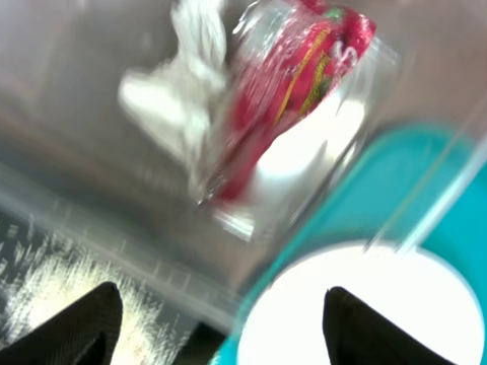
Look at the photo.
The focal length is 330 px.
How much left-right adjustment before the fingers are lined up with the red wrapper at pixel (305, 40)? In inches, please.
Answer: Right by 1.8 inches
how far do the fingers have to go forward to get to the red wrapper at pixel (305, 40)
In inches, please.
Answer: 5.2 inches
